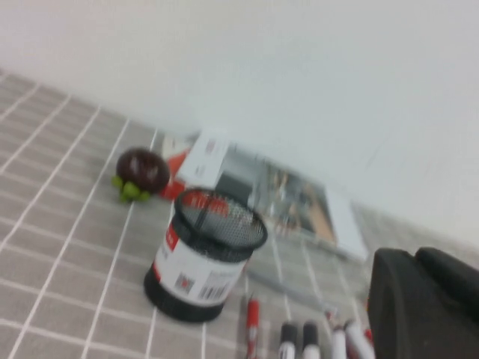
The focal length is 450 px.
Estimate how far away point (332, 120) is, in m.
0.752
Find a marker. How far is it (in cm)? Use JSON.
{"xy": [311, 334], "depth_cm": 45.1}
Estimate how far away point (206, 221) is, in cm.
39.2
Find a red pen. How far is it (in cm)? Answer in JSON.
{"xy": [253, 304], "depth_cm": 45.9}
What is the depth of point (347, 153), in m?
0.783
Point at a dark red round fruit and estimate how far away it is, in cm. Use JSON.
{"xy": [140, 167], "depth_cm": 52.3}
